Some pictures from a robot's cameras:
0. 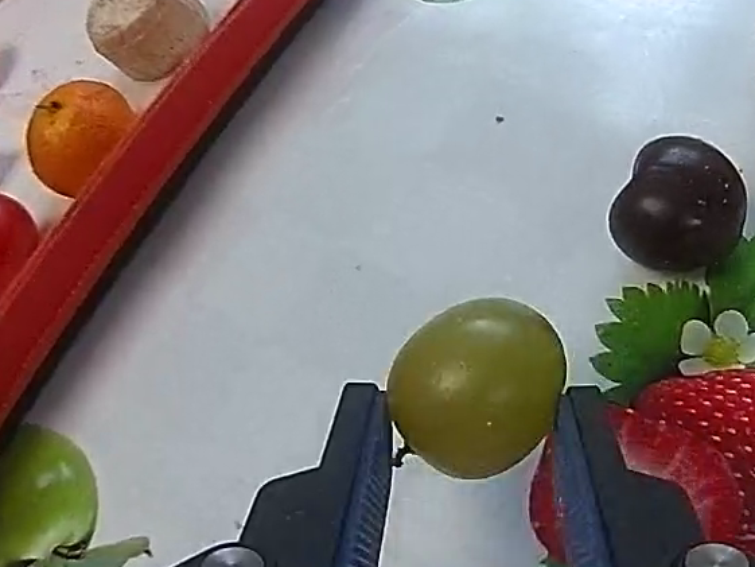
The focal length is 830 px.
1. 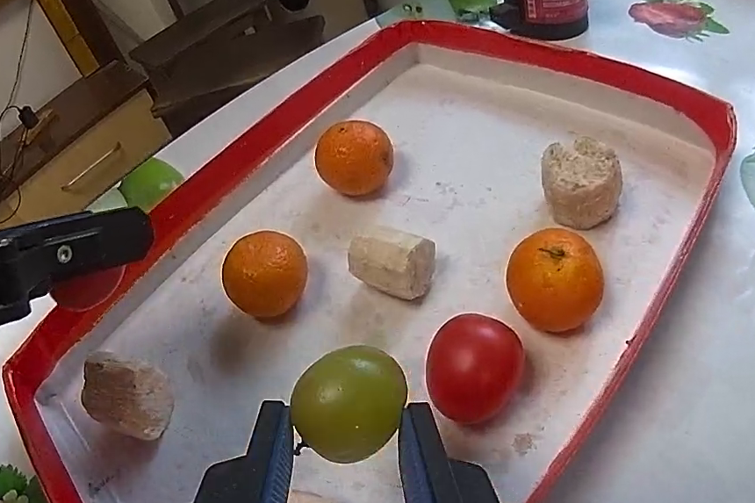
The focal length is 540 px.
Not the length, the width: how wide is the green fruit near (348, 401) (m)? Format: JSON {"estimate_m": 0.029}
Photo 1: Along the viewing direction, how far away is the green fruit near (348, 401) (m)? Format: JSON {"estimate_m": 0.115}
